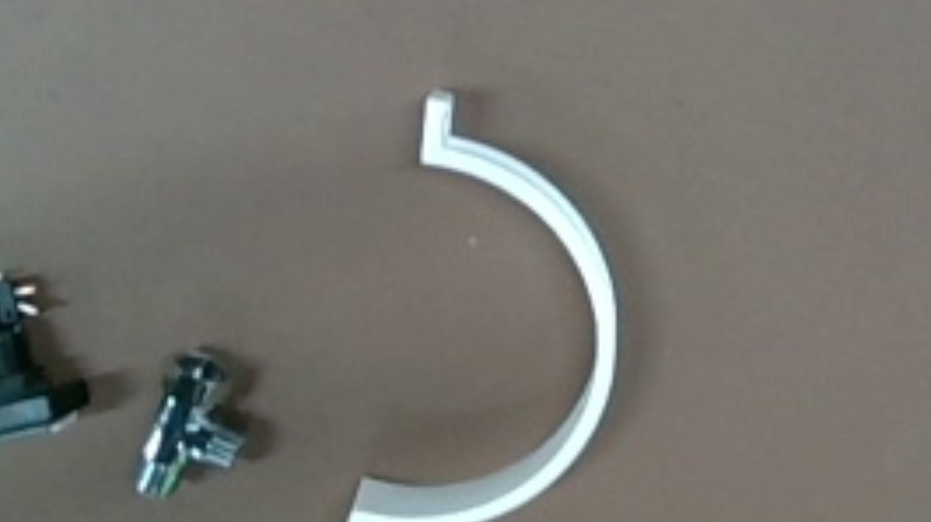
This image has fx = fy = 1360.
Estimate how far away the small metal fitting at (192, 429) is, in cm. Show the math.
Actual span ≈ 3.7 cm
Edge pixels: (156, 417), (242, 447)
Apparent span = sqrt((242 - 156)^2 + (447 - 417)^2) = 91 px
Depth = focal length * actual span / apparent span = 1360 * 3.7 / 91 = 55.3 cm
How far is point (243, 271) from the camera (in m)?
0.551
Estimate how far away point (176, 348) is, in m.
0.556
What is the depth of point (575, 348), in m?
0.559
